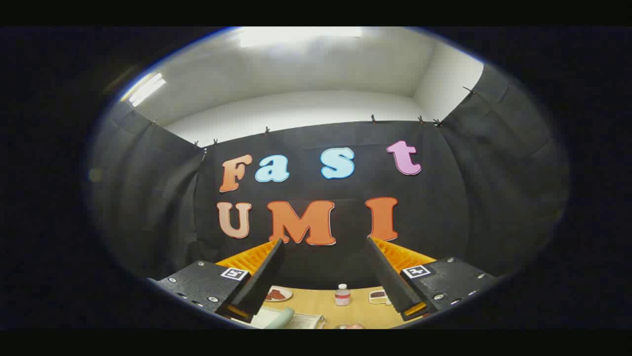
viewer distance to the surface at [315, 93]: 1.41 m
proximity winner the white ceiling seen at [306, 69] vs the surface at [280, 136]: the surface at [280, 136]
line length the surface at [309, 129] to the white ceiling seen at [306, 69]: 0.95 m
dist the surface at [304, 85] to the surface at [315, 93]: 0.16 m
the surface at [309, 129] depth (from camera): 0.91 m
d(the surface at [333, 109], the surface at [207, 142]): 1.25 m
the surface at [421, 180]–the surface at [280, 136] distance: 0.86 m
